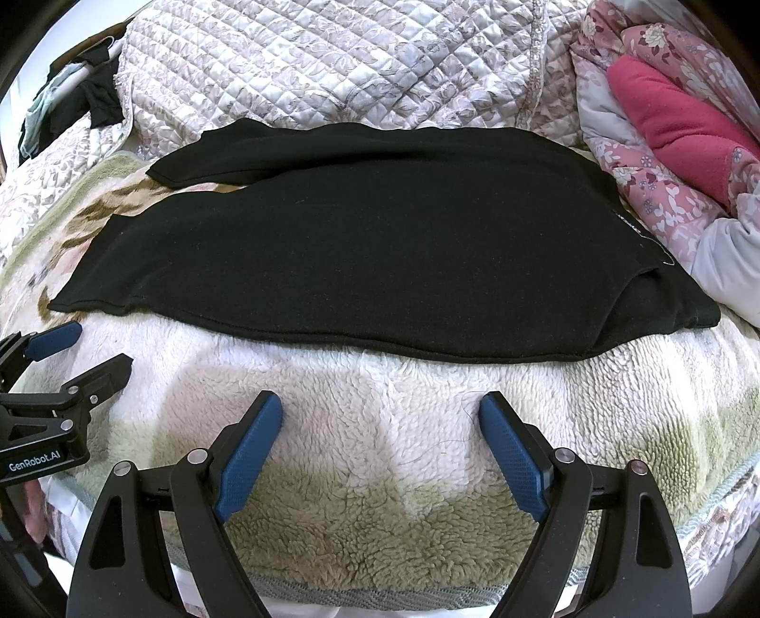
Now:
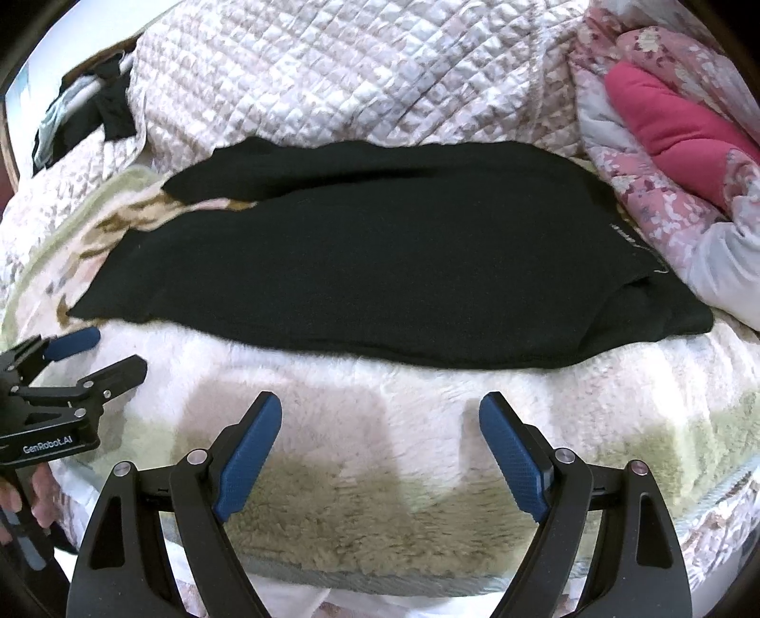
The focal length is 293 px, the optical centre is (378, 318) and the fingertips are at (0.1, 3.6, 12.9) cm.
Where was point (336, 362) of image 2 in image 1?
[337, 357]
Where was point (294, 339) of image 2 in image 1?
[289, 331]
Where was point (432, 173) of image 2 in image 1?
[430, 157]
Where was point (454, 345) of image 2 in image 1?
[455, 345]
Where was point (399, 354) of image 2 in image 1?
[407, 348]
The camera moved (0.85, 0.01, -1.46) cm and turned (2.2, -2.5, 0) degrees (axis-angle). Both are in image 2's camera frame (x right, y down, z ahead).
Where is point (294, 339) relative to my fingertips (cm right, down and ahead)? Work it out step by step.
In image 1: (289, 331)
Lens distortion: small
Without the rotation = (289, 331) rotated by (-2.2, 2.5, 0) degrees = (303, 342)
Parallax in x = 303 − 294 = 9 px, too small to triangulate
Depth by eye ≈ 14.0 cm
Right of the camera = (x − centre x) × depth ÷ focal length = (294 − 378) × 14.0 ÷ 293 = -4.0 cm
Down from the camera = (y − centre y) × depth ÷ focal length = (339 − 318) × 14.0 ÷ 293 = 1.0 cm
Offset = (right, down, depth) − fingertips = (-4.0, 1.0, 14.0) − (0.1, 3.6, 12.9) = (-4.1, -2.6, 1.1) cm
Between the fingers? no
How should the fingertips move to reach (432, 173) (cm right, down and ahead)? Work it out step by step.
In image 1: (430, 157)
Lens distortion: too large to triangulate
Depth by eye ≈ 24.5 cm
Right of the camera ≈ 5.0 cm
Down from the camera ≈ -13.5 cm
Offset = (right, down, depth) − fingertips = (5.0, -13.5, 24.5) − (0.1, 3.6, 12.9) = (4.9, -17.1, 11.6) cm
Between the fingers? no
